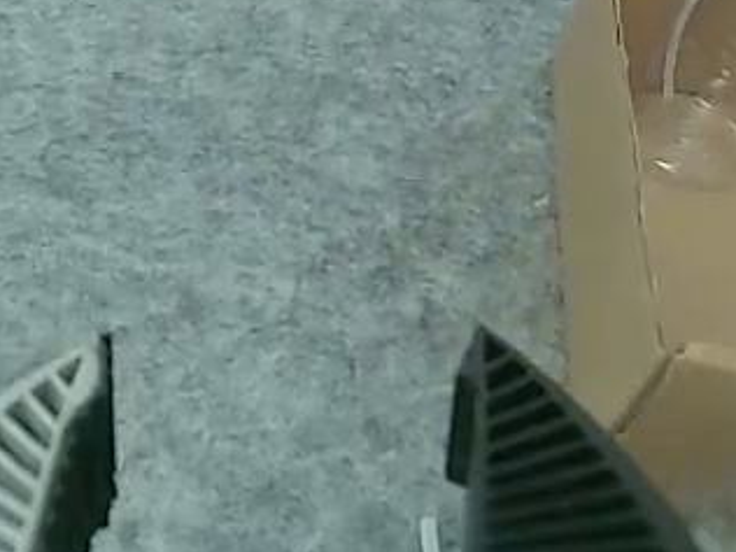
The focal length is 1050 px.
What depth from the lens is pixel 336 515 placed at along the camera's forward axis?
27.6 cm

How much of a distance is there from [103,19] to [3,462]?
0.298 m

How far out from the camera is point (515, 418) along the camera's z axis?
0.115 metres

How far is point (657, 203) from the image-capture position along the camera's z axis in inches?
14.68

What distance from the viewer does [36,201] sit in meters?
0.311

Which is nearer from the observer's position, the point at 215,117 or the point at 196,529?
the point at 196,529

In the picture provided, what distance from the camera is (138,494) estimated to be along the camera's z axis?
26.3 cm

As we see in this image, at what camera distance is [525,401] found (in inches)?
4.64

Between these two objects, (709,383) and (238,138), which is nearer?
(709,383)

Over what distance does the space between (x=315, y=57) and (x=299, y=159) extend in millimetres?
53

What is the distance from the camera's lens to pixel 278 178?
34.0 centimetres

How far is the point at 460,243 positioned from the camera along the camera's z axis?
340 mm

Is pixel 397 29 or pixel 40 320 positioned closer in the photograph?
pixel 40 320

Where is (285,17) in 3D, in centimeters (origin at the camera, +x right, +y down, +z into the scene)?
(-3.1, -9.7, 39.0)

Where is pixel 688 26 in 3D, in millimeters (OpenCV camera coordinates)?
(102, -80, 348)

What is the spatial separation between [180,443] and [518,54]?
0.210m

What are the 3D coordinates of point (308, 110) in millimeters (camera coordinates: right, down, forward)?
(-20, -57, 362)

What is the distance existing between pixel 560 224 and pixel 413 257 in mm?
50

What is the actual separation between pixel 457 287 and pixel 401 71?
3.85 inches

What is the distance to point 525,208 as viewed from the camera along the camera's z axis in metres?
0.354

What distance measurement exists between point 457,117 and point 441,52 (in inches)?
1.39
